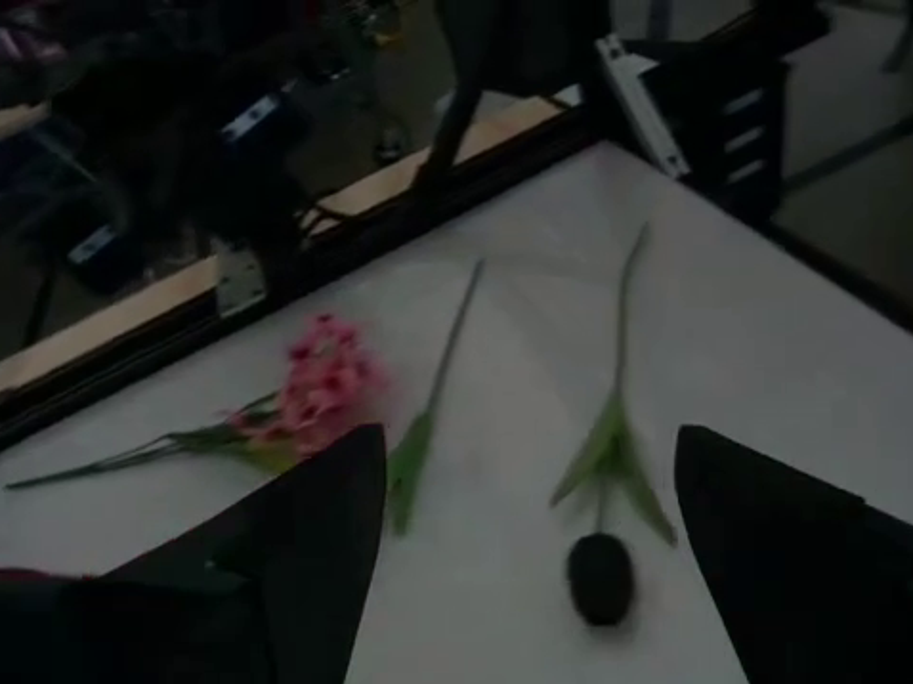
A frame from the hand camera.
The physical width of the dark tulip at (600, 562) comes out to 3 cm.
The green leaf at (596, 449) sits 39 cm from the camera.
